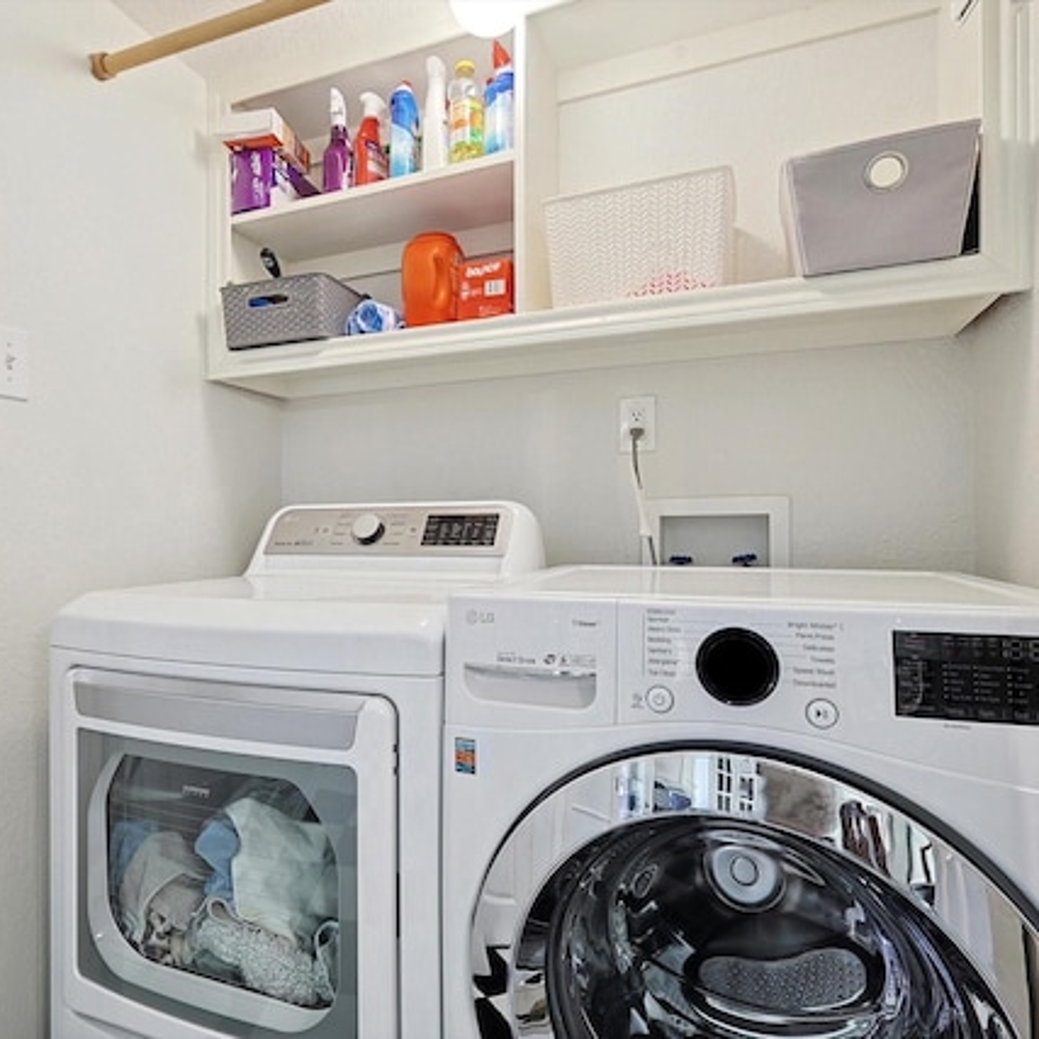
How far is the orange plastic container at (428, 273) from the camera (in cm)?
149.3
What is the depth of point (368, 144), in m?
1.566
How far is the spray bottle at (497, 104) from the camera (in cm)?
142.5
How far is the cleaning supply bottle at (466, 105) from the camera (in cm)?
146.2
